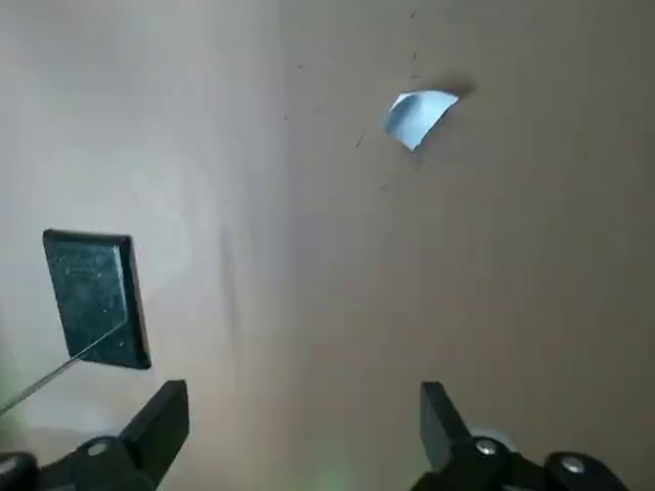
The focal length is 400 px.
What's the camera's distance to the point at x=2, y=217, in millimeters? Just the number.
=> 561
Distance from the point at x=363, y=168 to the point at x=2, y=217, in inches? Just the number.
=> 20.5
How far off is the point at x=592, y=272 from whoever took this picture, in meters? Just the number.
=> 0.432
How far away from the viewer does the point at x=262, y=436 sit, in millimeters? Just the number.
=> 599
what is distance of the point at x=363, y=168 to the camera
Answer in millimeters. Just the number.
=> 445
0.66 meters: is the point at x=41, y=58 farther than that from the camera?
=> nope
